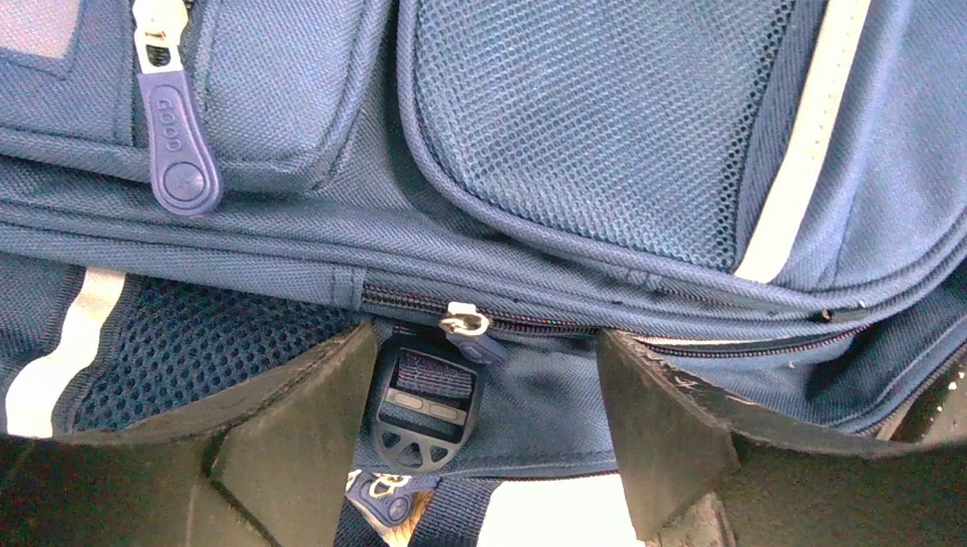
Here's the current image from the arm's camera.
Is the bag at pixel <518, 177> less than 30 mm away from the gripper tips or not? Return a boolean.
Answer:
false
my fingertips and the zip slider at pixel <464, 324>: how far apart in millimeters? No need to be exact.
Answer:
13
